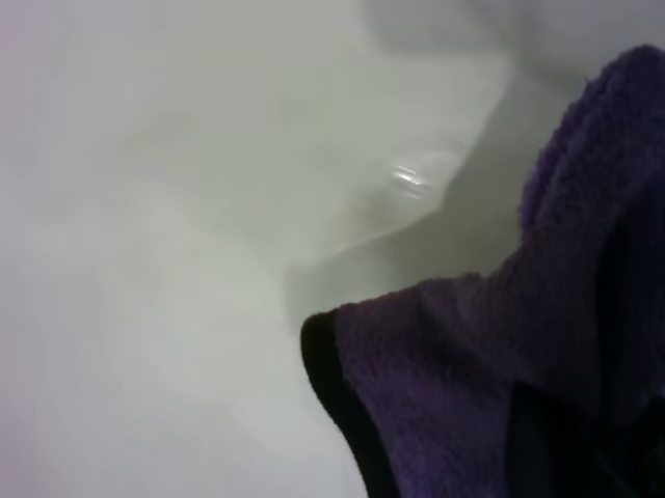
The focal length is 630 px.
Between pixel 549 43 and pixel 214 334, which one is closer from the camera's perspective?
pixel 549 43

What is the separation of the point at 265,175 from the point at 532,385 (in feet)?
0.317

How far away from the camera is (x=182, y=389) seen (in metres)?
0.194

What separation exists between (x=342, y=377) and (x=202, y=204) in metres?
0.088

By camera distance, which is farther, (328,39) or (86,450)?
(86,450)

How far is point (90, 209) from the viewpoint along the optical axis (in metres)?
0.185

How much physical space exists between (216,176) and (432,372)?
95 mm

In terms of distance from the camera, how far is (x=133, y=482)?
8.05 inches

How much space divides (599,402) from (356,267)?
0.087 metres

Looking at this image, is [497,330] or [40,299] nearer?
[497,330]

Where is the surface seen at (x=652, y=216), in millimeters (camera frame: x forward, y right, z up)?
(98, 50, 6)

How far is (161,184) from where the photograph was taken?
0.180 meters

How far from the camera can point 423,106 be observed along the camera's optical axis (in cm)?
16.5

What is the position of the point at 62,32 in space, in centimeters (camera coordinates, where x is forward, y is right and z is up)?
(17.3, -7.2, 6.0)

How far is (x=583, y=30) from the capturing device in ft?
0.514

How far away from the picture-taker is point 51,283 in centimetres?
19.2

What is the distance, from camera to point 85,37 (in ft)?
0.566
